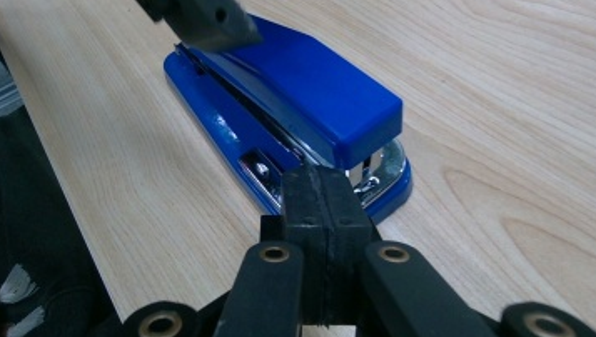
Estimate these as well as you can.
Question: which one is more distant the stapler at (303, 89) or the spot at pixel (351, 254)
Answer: stapler at (303, 89)

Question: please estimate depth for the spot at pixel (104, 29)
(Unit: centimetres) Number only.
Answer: 22.0

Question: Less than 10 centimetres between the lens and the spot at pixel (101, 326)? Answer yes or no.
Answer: No.

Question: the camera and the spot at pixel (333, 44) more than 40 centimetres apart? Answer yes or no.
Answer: No.

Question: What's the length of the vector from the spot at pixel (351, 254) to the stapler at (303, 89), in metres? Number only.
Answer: 0.056

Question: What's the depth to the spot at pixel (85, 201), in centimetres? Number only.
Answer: 15.3

